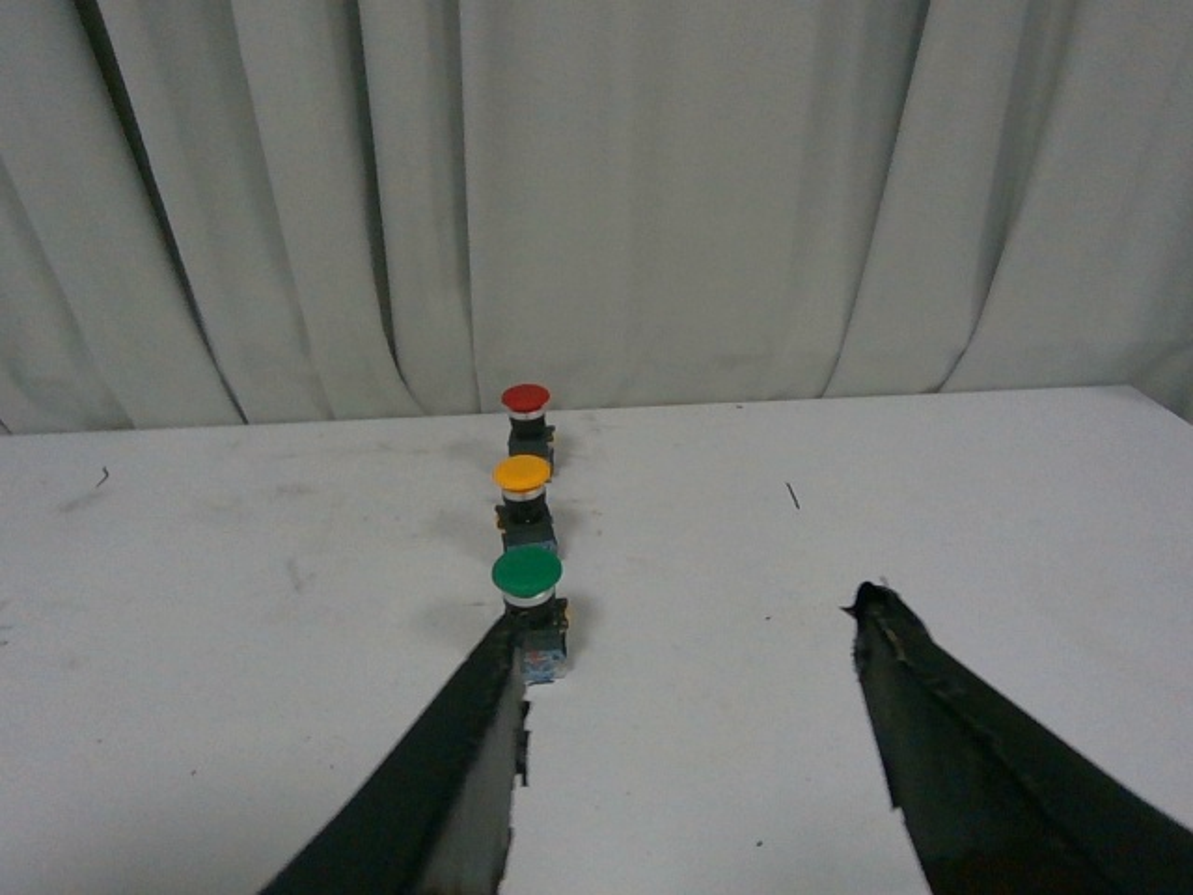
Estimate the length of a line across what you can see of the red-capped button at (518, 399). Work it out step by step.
True size ≈ 3.6 cm
Endpoints: (502, 399), (548, 399)
Apparent size = 548 - 502 = 46 px
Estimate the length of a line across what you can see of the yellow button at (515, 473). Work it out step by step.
True size ≈ 3.7 cm
Endpoints: (493, 473), (548, 473)
Apparent size = 548 - 493 = 55 px
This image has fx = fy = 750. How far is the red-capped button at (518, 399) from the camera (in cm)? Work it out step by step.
Distance from the camera = focal length * true size / apparent size = 750 * 3.6 / 46 = 58.7 cm
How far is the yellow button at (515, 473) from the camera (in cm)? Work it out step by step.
Distance from the camera = focal length * true size / apparent size = 750 * 3.7 / 55 = 50.5 cm
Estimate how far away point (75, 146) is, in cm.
54.8
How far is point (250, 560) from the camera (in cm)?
53.4
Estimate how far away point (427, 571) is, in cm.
51.8
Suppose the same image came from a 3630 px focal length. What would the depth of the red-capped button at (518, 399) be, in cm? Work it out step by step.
Distance from the camera = focal length * true size / apparent size = 3630 * 3.6 / 46 = 284.1 cm
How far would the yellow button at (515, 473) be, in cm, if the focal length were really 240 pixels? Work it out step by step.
Distance from the camera = focal length * true size / apparent size = 240 * 3.7 / 55 = 16.1 cm
